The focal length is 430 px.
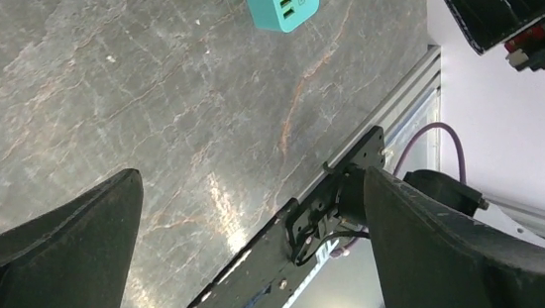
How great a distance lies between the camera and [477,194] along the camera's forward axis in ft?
1.408

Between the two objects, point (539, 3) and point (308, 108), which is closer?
point (539, 3)

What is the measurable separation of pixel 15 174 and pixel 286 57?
24.2 centimetres

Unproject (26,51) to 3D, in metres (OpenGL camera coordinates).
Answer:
(-0.132, 0.054, -0.220)

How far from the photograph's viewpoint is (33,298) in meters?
0.075

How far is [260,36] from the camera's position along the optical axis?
1.165 feet

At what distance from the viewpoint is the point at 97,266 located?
0.106 metres

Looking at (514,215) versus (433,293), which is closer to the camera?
(433,293)

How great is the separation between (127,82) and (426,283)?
228 mm

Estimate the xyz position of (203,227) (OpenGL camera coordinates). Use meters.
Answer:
(-0.059, -0.061, -0.366)

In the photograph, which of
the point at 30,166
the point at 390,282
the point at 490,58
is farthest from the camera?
the point at 490,58

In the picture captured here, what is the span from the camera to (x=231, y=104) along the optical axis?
0.351 meters

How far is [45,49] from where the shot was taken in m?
0.226

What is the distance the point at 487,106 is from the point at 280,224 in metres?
0.433

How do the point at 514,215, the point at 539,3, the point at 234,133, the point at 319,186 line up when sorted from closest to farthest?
the point at 539,3, the point at 234,133, the point at 319,186, the point at 514,215

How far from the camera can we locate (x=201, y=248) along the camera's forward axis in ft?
1.218

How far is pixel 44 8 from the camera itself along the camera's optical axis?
0.220 metres

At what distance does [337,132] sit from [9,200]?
0.347 metres

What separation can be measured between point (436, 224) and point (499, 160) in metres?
0.727

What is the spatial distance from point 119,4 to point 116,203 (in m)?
0.177

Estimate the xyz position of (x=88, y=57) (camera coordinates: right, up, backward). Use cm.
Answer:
(-11.0, 5.7, -24.7)

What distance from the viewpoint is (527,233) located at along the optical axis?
43.0cm

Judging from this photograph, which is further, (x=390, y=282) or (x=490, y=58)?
(x=490, y=58)
